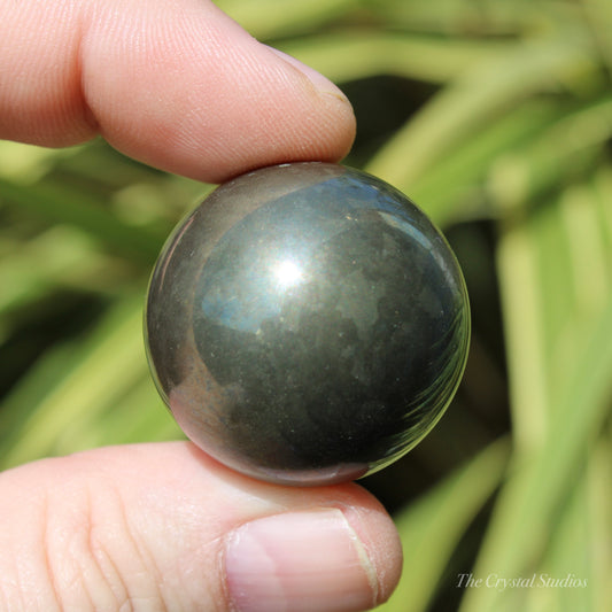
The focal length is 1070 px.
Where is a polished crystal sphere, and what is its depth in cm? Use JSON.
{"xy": [307, 324], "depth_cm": 12.3}
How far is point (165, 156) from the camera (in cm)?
16.2
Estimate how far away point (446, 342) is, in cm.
12.8
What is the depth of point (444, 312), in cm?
12.8
